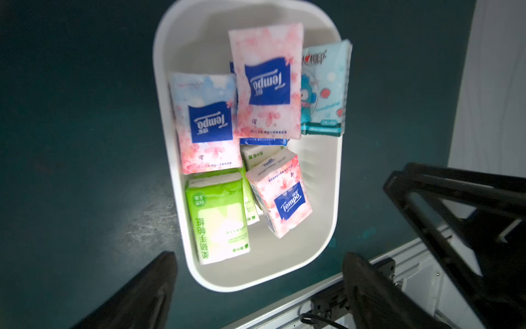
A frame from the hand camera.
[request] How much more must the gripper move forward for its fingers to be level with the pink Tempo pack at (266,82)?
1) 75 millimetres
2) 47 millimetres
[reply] 1
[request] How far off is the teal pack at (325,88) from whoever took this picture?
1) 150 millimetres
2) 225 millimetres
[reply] 1
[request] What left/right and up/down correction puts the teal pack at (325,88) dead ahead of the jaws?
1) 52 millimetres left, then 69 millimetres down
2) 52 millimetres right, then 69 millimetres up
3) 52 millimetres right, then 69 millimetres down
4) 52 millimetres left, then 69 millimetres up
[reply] 2
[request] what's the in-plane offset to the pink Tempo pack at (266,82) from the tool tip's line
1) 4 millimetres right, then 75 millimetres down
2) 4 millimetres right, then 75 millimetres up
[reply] 2
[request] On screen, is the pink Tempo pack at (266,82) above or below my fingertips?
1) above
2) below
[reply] 1
